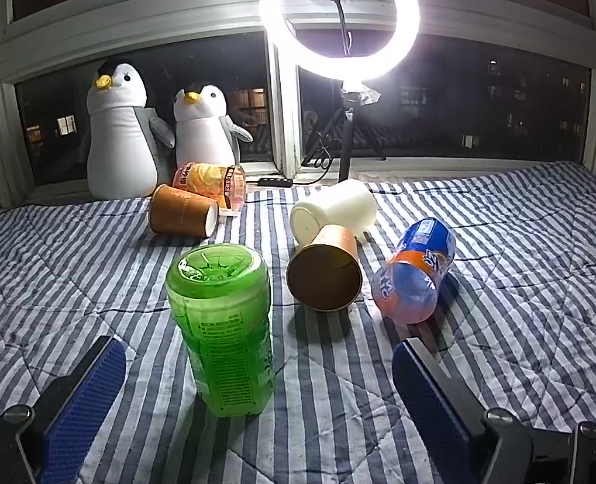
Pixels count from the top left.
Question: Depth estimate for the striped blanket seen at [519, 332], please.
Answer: ~29.8 cm

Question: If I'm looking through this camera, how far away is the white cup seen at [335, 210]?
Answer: ~42.5 cm

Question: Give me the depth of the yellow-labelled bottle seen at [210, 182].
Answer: ~51.3 cm

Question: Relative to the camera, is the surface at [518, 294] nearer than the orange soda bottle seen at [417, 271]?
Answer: no

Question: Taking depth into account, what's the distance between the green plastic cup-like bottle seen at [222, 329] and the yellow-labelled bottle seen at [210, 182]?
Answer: ~36.1 cm

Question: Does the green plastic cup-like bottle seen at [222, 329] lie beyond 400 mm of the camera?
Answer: no

